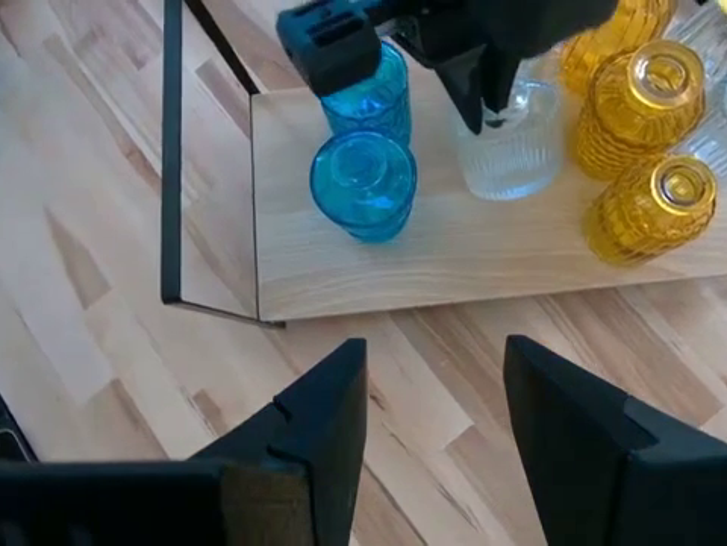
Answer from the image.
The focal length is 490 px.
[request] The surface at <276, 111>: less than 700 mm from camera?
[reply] yes
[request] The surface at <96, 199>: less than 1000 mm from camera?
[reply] yes
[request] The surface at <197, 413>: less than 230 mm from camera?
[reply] no
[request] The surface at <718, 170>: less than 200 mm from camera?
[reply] no
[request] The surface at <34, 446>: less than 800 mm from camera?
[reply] yes
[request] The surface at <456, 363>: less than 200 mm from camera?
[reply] no
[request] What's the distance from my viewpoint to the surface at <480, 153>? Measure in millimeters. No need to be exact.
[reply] 310
